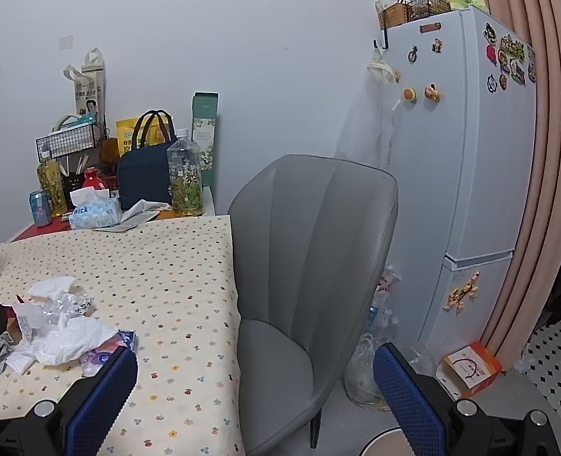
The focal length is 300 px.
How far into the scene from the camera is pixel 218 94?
0.993m

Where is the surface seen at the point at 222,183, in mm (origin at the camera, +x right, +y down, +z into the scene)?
(-232, -182, 1189)

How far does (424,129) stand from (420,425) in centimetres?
109.2

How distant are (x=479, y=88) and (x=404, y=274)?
781 millimetres

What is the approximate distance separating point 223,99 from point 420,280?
102.3cm

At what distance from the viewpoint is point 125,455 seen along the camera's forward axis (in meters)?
0.178

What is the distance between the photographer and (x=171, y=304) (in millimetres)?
402

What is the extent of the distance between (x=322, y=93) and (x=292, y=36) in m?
0.271

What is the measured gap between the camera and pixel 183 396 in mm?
254

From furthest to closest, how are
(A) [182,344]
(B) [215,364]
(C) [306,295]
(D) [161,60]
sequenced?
(D) [161,60] > (C) [306,295] > (A) [182,344] > (B) [215,364]

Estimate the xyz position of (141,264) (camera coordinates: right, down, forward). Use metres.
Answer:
(-0.257, 0.065, 0.510)

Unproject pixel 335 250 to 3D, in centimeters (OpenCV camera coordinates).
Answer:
(11.9, 4.8, 64.1)

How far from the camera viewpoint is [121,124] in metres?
0.868

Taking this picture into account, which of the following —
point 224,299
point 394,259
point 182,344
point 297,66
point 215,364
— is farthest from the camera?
point 394,259

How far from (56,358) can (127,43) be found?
113.8cm

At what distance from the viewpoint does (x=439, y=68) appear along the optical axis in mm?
809

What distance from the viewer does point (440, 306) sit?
944 mm

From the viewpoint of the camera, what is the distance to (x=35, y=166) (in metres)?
0.939

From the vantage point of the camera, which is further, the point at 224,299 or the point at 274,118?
the point at 274,118

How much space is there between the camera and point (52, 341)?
0.270m

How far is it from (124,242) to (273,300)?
1.375 feet

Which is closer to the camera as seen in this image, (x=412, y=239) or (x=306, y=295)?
(x=306, y=295)

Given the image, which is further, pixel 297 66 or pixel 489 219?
pixel 297 66
